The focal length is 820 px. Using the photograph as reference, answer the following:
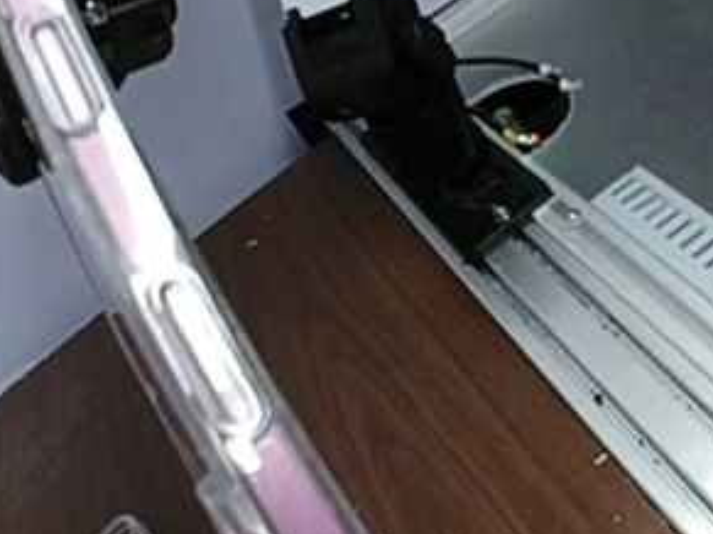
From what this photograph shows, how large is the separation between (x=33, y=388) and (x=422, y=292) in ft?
1.268

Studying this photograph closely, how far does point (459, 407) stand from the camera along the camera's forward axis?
435mm

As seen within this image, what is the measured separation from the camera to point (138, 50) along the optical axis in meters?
0.221

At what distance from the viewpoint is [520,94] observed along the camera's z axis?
590mm

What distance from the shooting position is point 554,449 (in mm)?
385

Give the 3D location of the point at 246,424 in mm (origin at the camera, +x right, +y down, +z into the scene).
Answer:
(-12, 17, 87)

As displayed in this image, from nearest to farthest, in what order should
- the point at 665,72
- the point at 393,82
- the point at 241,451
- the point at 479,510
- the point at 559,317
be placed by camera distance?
the point at 241,451 < the point at 479,510 < the point at 559,317 < the point at 393,82 < the point at 665,72

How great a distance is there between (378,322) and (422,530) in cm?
15.4

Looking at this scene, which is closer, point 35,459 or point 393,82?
point 393,82

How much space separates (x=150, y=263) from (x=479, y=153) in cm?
47.1

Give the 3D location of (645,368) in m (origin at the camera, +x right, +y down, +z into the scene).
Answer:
(0.142, 0.051, 0.387)

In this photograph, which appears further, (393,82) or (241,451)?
(393,82)

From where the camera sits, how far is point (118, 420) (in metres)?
0.592

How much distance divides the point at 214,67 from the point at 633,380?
1.529ft

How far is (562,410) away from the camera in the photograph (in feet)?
1.308

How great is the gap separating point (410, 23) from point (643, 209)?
0.176 metres

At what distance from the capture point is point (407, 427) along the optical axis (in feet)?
1.459

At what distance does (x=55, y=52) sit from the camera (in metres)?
0.098

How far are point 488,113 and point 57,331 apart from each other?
458 millimetres

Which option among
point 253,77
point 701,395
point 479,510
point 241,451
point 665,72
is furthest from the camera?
point 253,77

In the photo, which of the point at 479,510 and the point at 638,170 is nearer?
the point at 479,510

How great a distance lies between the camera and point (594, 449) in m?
0.373

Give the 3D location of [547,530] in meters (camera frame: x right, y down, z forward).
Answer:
(0.086, 0.121, 0.359)
